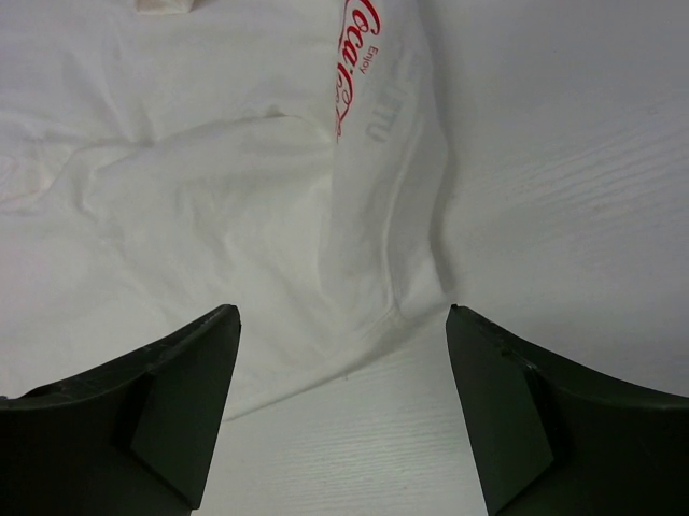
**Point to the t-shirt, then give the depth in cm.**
(215, 194), 26.7 centimetres

